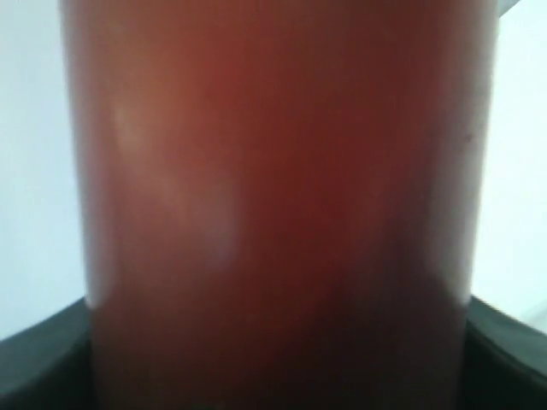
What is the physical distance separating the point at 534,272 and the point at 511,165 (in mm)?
122

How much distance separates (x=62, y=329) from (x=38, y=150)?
434mm

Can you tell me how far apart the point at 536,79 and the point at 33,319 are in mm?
686

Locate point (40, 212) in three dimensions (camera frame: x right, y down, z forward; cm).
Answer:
(-26.9, 3.0, 49.3)

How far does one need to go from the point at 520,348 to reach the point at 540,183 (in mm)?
386

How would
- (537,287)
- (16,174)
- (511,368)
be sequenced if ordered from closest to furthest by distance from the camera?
(511,368) < (537,287) < (16,174)

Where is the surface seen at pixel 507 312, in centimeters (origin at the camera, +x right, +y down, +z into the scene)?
(19.2, 10.3, 34.7)

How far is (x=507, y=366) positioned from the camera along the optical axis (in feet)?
0.234

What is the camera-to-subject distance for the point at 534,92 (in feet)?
1.518

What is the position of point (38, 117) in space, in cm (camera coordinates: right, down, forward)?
(-24.0, -7.1, 43.7)

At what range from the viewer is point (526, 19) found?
0.521 metres

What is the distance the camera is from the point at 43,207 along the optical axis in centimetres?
49.2

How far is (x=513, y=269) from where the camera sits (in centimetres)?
36.4

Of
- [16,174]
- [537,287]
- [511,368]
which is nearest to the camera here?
[511,368]

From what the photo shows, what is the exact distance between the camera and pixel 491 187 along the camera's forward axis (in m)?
0.426

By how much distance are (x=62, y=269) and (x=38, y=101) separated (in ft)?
0.741

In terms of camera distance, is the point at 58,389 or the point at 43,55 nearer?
the point at 58,389

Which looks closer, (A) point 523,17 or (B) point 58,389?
(B) point 58,389

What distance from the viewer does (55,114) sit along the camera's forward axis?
441 millimetres

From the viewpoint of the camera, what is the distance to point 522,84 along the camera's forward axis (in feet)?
1.572

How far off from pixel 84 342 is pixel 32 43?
412 mm

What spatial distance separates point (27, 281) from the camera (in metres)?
0.535

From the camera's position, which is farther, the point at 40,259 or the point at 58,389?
the point at 40,259
